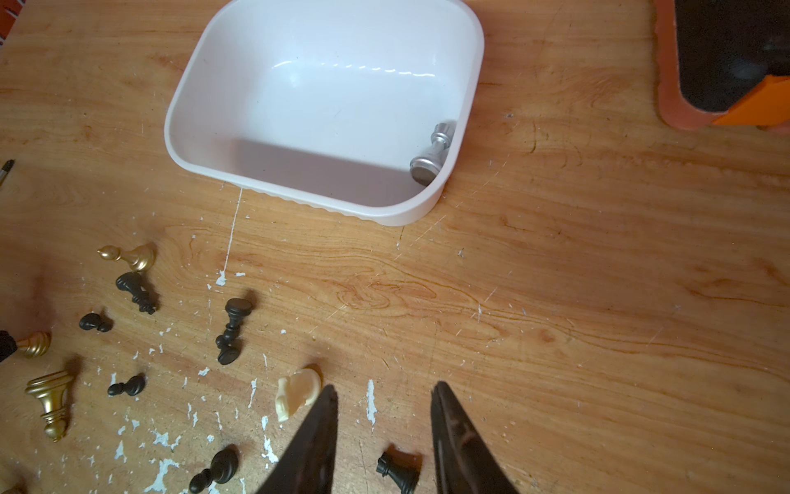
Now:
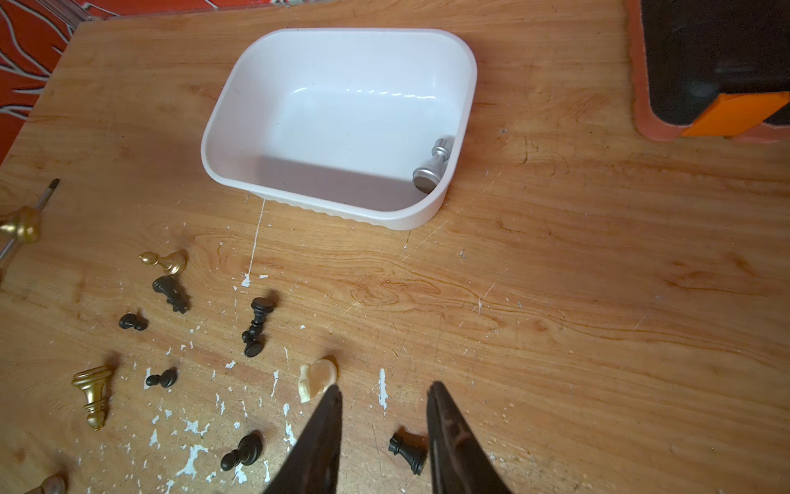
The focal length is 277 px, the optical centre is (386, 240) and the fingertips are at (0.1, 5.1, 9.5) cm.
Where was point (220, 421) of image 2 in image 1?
[192, 434]
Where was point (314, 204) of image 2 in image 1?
[296, 196]
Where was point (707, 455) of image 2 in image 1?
[726, 482]
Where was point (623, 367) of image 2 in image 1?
[636, 384]
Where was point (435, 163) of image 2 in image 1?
[435, 152]
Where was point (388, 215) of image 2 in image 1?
[379, 211]
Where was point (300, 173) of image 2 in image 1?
[281, 159]
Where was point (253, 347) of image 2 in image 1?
[228, 354]
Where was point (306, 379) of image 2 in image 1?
[284, 394]
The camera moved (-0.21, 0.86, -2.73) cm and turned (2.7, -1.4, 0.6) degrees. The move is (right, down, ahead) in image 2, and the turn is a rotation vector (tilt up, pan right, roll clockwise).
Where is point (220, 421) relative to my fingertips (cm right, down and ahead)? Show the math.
In image 1: (192, 434)
Lens distortion: small
With the camera's turn undone = (192, 434) rotated by (-2.7, 1.4, -0.6) degrees = (198, 453)
Shift in y = 453 - 421 = 32 px
Pixels from centre = 453 - 240 = 213 px
Depth = (focal length * move down - pixels from centre * move ahead) / shift = (277 * 0.86 - 213 * (-2.73)) / 32 = (238.22 - (-581.49)) / 32 = 819.71 / 32 = 25.6 cm
Right of the camera: about -15.3 cm
Down from the camera: about 15.6 cm
Offset = (right, down, depth) - fingertips = (-15.3, 15.6, 25.6) - (0.1, 5.1, 9.5) = (-15.4, 10.5, 16.1) cm
Between the fingers? no
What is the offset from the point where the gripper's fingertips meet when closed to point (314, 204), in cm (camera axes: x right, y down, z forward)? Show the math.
In image 1: (296, 196)
Lens distortion: small, but non-square pixels can throw off triangulation
Depth: about 22.0 cm
Right of the camera: about -5.7 cm
Down from the camera: about -2.7 cm
Offset = (right, down, depth) - fingertips = (-5.7, -2.7, 22.0) - (0.1, 5.1, 9.5) = (-5.8, -7.8, 12.5) cm
Between the fingers? no
